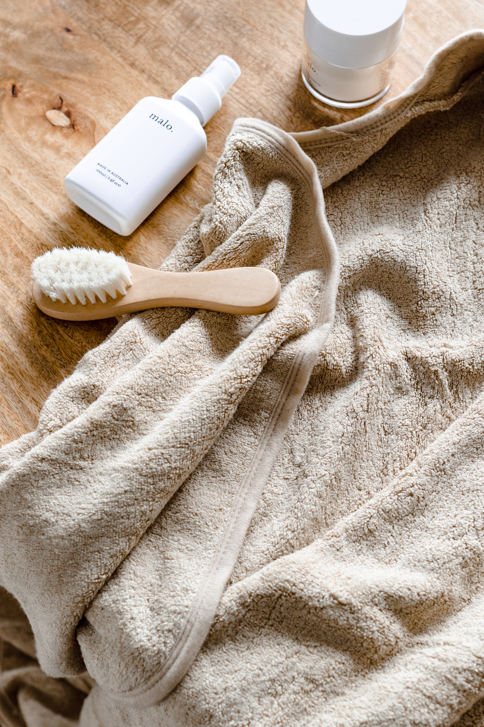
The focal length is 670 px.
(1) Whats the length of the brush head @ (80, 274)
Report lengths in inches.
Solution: around 2.2 in
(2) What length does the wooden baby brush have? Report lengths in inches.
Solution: Roughly 5.5 in at its longest.
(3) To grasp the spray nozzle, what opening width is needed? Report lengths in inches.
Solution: Around 0.8 in, I'd say.
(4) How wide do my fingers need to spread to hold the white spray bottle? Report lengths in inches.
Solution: Around 2.0 in across.
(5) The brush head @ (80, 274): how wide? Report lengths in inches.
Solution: Around 1.2 in across.
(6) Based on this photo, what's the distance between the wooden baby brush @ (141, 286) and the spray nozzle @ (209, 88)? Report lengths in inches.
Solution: Around 5.4 in, point to point.
